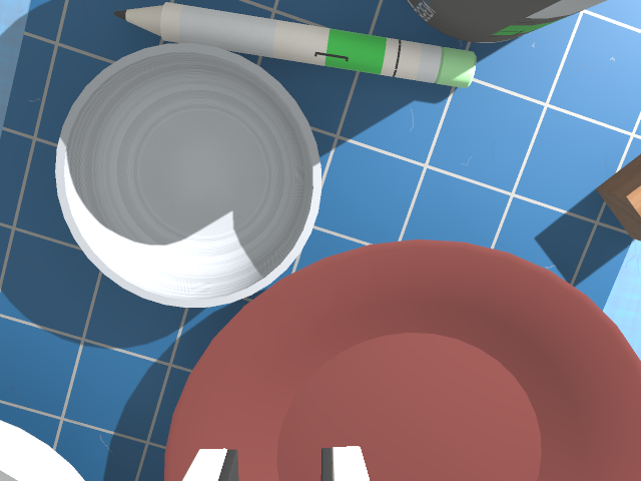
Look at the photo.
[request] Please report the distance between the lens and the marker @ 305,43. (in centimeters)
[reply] The depth of the marker @ 305,43 is 22.7 cm.
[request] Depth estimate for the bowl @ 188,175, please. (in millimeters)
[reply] The camera is separated from the bowl @ 188,175 by 246 mm.
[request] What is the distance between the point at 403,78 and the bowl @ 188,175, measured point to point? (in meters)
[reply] Measured point to point, the point at 403,78 and the bowl @ 188,175 are 0.092 m apart.
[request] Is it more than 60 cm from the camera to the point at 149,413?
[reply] No
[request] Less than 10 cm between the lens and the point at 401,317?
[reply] No
